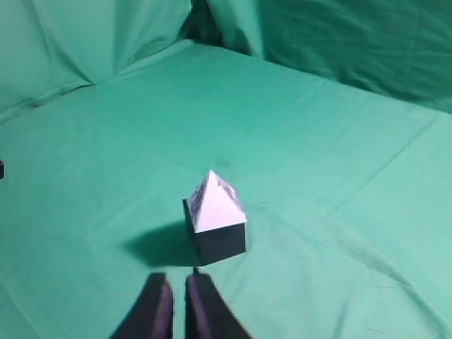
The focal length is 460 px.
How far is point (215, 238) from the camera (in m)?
0.523
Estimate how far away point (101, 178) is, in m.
0.719
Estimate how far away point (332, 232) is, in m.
0.565
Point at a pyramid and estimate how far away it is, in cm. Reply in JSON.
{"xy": [215, 213], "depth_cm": 51.3}
